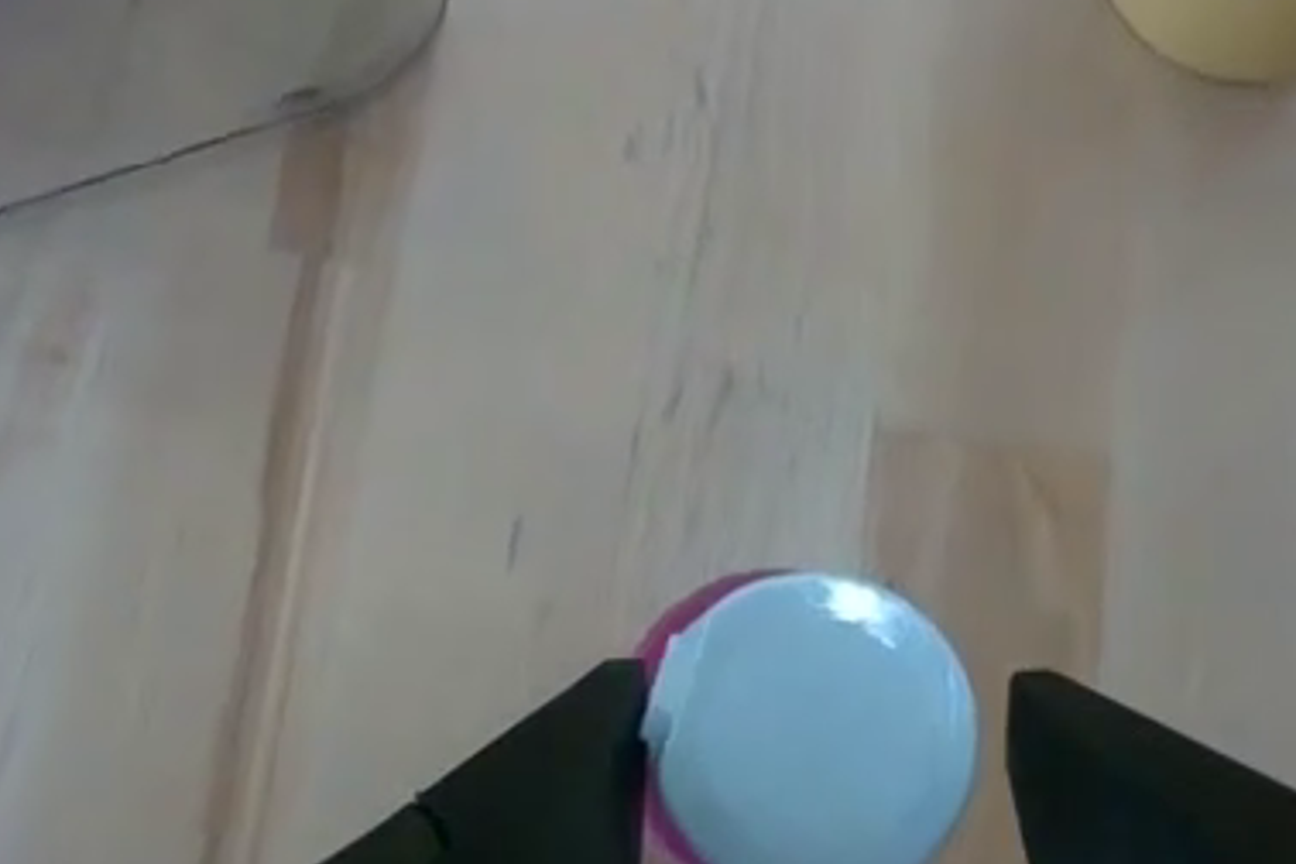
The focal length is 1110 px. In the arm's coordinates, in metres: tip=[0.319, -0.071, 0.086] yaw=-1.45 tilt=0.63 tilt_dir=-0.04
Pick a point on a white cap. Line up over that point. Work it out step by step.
White cap: at (807, 725)
Where the gripper would land: (831, 711)
Gap right in the image ~ -0.005 m
Gap up in the image ~ -0.003 m
Image right, in the arm's axes = (cos(yaw), sin(yaw)) = (cos(-1.45), sin(-1.45)) = (0.121, -0.993)
Image up, in the arm's axes = (-sin(yaw), cos(yaw)) = (0.993, 0.121)
Move = gap right * image right + gap up * image up = -0.005 * (0.121, -0.993) + (-0.003) * (0.993, 0.121) = (-0.004, 0.005) m
Target = tip + move = (0.319, -0.071) + (-0.004, 0.005) = (0.315, -0.066) m
Distance to move = sqrt((-0.004)**2 + 0.005**2) = 0.006 m
Lined up already (within 0.02 m)? 0.006 < 0.02, so yes
